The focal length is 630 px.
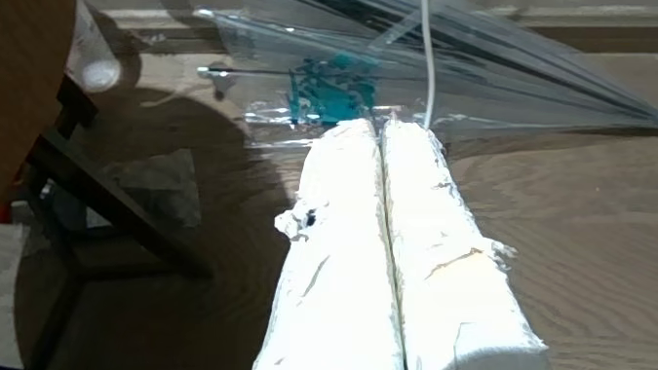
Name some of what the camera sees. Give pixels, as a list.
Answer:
- clear umbrella (400, 18)

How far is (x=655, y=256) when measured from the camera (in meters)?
0.725

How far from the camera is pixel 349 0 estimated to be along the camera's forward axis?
662 mm

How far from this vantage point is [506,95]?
0.736 metres

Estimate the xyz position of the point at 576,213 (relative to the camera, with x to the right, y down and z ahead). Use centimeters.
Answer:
(29.4, 3.5, 74.8)

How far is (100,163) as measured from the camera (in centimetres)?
80.9

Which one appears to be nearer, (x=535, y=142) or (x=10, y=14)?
(x=10, y=14)

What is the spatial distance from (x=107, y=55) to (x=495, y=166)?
540mm

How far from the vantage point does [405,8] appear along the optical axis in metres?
0.672

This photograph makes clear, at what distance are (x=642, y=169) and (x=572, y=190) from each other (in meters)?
0.090

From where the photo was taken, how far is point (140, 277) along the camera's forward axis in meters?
0.742

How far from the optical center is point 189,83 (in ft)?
2.754

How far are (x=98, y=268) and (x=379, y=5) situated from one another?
0.438m

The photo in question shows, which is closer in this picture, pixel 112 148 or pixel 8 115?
pixel 8 115

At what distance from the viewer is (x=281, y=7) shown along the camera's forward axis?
688mm

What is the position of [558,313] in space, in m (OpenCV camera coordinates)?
(0.258, 0.145, 0.712)

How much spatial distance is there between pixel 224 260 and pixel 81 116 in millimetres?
283
